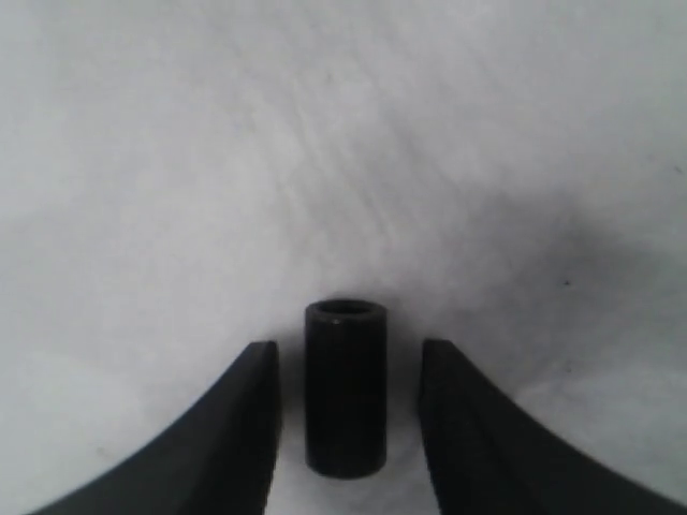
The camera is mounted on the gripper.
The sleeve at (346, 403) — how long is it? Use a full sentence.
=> Measured end to end, the sleeve at (346, 403) is approximately 3.8 cm.
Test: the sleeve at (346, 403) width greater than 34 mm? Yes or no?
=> no
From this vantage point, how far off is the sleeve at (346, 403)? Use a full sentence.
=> The camera sees the sleeve at (346, 403) at a depth of 11.0 cm.
